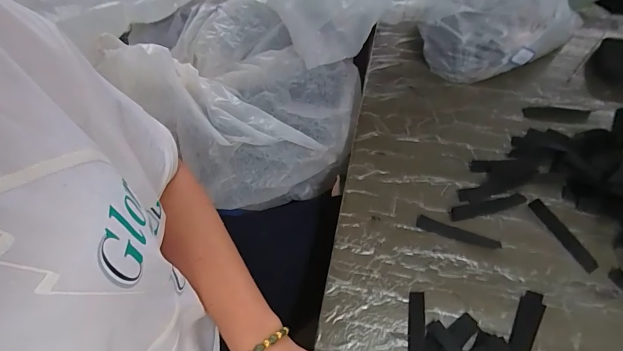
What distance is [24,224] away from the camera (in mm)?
169

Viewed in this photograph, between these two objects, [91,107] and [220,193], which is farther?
[220,193]

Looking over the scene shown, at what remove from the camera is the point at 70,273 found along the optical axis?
7.07 inches

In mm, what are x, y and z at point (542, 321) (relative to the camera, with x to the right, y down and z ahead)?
(233, 147, 360)

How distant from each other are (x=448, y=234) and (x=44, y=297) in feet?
1.21

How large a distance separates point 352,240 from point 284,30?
34.5 cm

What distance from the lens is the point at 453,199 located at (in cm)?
42.6

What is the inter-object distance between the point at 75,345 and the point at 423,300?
1.006 ft

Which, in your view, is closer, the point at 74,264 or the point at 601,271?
the point at 74,264

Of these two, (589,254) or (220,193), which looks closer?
(589,254)

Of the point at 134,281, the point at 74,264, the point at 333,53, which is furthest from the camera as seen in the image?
the point at 333,53

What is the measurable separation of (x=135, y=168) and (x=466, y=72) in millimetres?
445

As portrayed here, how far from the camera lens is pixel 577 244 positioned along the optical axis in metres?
0.39

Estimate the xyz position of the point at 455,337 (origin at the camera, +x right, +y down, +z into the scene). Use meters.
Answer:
(0.142, 0.160, 0.353)

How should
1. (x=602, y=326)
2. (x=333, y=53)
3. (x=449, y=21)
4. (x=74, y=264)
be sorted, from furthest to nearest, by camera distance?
(x=333, y=53)
(x=449, y=21)
(x=602, y=326)
(x=74, y=264)

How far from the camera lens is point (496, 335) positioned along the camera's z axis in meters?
0.35

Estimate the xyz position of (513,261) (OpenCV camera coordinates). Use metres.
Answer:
(0.222, 0.094, 0.391)

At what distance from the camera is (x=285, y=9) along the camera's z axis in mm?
532

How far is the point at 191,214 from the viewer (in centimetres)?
36.6

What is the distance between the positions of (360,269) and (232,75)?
321mm

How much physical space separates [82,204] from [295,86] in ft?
1.27

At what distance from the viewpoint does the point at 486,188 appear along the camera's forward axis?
0.43 meters

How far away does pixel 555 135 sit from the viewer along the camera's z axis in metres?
0.46
